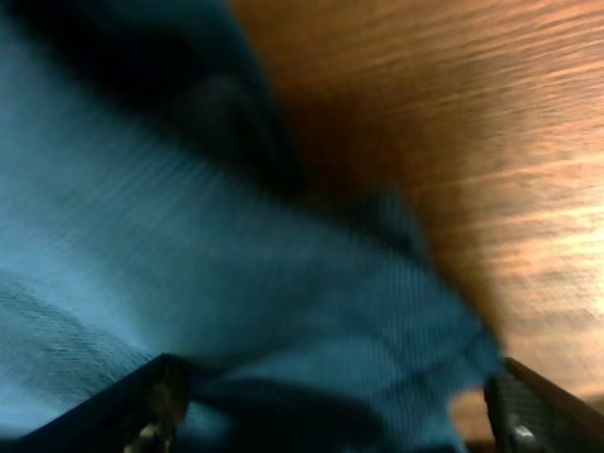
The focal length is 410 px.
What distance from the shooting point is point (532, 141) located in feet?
0.24

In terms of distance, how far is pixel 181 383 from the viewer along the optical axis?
10.2 cm

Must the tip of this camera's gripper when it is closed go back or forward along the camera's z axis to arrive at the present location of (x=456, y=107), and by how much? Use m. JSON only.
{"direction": "back", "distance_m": 0.020}

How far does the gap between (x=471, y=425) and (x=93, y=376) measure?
10.3cm

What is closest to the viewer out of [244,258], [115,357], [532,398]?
[532,398]

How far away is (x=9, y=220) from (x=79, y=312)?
0.03m

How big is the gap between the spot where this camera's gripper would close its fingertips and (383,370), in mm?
13

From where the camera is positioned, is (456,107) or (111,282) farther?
(111,282)

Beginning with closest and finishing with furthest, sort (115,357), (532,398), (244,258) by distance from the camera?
(532,398), (244,258), (115,357)

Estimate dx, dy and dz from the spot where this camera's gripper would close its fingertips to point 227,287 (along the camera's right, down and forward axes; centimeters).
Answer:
(-2.5, -2.1, 0.1)

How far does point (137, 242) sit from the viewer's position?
0.303 ft

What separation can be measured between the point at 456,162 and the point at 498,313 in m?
0.04

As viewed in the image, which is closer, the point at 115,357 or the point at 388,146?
the point at 388,146

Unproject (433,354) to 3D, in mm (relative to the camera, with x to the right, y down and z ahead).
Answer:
(32, 31, 95)

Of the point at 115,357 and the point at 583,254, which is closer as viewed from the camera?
the point at 583,254

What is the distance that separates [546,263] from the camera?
8.1cm

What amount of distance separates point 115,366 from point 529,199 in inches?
4.38

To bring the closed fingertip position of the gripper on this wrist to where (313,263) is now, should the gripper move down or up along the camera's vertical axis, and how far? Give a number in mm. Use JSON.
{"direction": "up", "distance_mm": 26}

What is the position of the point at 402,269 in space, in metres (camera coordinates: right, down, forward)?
(0.022, 0.009, 0.088)

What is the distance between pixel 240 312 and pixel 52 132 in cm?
5.4

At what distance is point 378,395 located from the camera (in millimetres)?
103

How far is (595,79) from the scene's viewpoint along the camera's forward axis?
0.218ft

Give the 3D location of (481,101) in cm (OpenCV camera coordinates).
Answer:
(3.3, -2.3, 7.3)

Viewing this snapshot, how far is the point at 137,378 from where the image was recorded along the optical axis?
0.08 meters

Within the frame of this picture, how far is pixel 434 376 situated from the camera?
0.10m

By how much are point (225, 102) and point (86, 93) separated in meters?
0.03

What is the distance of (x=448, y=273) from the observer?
3.46 inches
